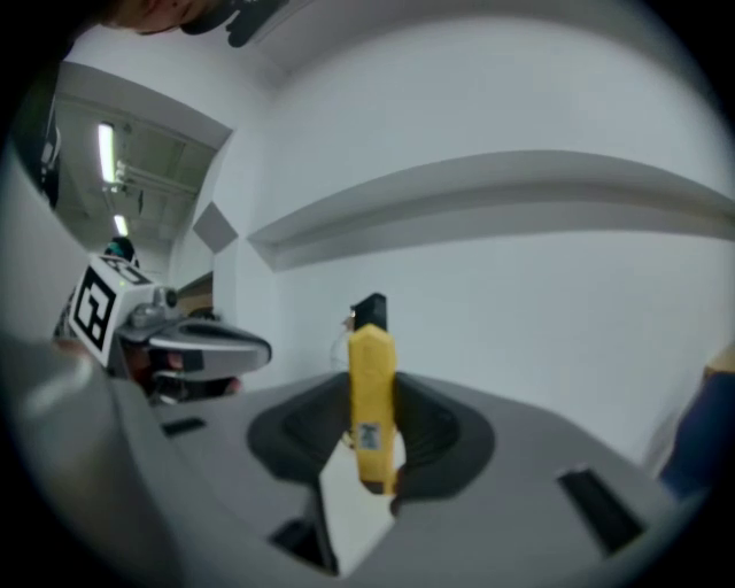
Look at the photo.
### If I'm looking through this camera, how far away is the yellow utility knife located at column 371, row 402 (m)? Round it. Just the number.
0.10

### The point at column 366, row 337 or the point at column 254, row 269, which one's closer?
point at column 366, row 337

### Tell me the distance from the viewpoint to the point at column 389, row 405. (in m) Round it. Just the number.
0.10

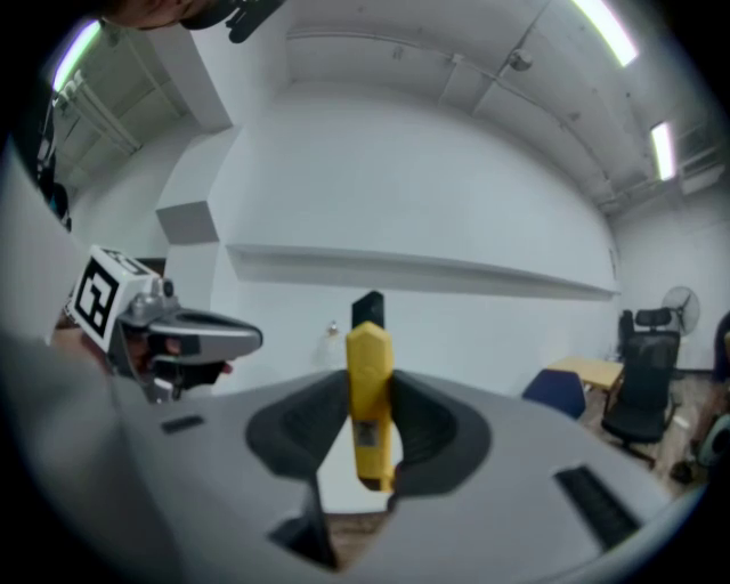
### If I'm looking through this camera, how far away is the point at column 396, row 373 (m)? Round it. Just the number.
0.10

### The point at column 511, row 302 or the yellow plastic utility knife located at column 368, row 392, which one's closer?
yellow plastic utility knife located at column 368, row 392

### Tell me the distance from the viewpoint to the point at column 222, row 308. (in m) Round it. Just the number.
0.70

